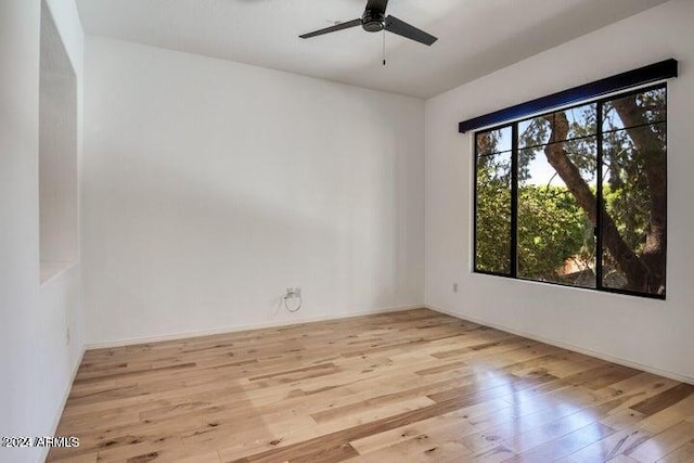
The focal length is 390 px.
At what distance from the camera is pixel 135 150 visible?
12.1 ft

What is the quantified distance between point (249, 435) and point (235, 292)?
215 cm

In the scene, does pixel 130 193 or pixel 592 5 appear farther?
pixel 130 193

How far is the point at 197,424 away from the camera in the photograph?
224 centimetres

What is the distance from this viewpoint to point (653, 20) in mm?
3027

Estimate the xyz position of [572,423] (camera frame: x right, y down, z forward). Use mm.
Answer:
(1325, 1130, 2281)

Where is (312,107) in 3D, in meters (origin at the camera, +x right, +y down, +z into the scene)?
(-0.40, -1.45, 4.55)

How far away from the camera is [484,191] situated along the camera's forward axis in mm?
4629

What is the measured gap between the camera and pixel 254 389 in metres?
2.71

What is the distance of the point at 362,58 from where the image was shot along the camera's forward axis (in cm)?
402

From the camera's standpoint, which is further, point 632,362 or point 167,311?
point 167,311

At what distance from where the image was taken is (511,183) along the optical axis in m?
4.32

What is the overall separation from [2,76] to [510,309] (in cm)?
431

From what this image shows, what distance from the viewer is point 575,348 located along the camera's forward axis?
11.6 ft

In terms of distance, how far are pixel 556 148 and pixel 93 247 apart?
452 cm

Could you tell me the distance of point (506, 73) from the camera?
4.22 metres

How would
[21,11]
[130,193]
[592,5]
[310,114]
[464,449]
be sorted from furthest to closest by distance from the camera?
1. [310,114]
2. [130,193]
3. [592,5]
4. [464,449]
5. [21,11]

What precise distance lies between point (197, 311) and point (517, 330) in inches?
131

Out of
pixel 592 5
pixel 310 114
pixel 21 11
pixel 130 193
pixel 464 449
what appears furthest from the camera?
pixel 310 114

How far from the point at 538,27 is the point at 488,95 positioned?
111 centimetres

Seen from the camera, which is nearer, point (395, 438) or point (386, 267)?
point (395, 438)

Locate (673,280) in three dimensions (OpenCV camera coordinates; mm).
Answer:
(2459, 367, 2914)

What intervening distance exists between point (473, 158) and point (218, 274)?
3.23 m
